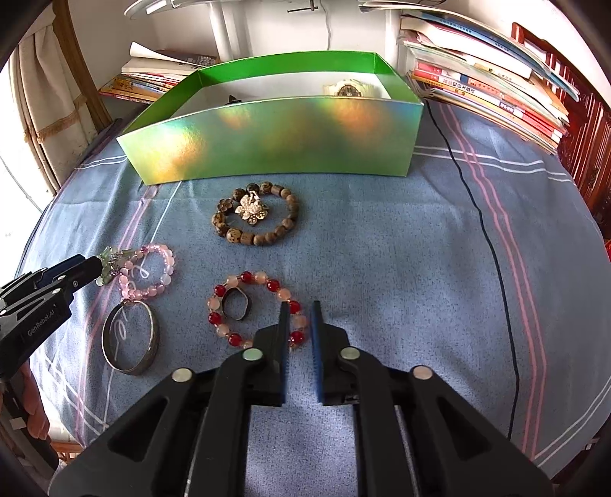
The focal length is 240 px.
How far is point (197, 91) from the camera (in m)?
0.279
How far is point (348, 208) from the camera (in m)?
0.174
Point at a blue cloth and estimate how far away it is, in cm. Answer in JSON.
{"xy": [395, 257], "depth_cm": 14.8}
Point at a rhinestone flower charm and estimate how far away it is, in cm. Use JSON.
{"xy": [251, 207], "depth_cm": 16.6}
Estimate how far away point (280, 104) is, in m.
0.141
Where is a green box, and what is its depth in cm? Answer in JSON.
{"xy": [312, 132], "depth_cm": 16.0}
